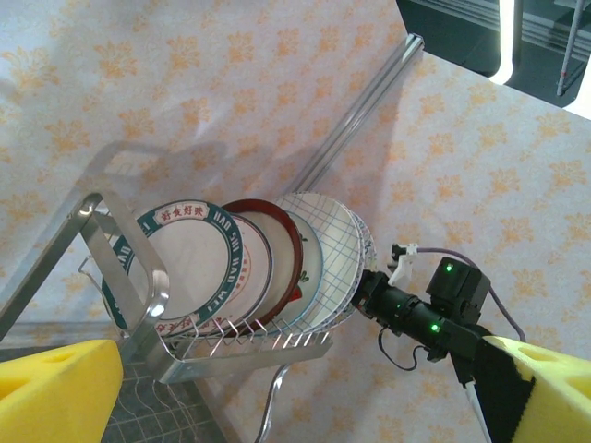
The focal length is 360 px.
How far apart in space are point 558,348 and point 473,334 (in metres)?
0.27

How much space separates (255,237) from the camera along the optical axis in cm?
49.9

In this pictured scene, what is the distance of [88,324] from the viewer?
72.6 cm

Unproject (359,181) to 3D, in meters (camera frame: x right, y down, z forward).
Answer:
(0.155, -0.092, 0.819)

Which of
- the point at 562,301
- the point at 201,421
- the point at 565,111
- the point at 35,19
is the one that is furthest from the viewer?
the point at 201,421

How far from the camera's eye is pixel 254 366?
1.472ft

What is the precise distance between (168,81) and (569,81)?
10.293 feet

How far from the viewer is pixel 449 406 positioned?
25.18 inches

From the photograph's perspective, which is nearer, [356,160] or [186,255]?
[186,255]

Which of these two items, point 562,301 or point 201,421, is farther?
point 201,421

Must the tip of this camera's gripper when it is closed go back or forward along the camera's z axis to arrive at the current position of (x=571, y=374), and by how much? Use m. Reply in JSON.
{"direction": "back", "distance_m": 0.024}

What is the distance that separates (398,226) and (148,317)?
552 millimetres

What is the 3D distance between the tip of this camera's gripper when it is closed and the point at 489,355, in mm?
47

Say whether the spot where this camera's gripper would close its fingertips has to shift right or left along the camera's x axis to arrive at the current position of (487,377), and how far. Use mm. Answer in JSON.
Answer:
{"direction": "right", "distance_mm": 46}

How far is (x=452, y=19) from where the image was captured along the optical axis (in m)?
3.20

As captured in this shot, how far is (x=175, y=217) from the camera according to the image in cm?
47.9

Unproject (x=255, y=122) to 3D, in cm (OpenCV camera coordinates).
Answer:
(-6.7, -18.8, 68.1)

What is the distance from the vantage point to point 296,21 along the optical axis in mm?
603

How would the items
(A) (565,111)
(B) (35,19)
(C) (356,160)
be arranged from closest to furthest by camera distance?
1. (B) (35,19)
2. (A) (565,111)
3. (C) (356,160)

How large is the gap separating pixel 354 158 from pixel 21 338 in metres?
0.74

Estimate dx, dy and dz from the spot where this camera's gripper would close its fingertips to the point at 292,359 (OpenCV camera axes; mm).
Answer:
(1, 163, 428)

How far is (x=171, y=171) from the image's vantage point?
63.1 cm

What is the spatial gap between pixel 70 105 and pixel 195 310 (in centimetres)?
31.5

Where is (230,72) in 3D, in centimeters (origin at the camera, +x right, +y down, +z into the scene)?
(-9.8, -24.2, 58.4)

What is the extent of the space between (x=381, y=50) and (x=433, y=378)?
67.1 cm

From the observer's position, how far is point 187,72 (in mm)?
541

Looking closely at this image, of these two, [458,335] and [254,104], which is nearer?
[458,335]
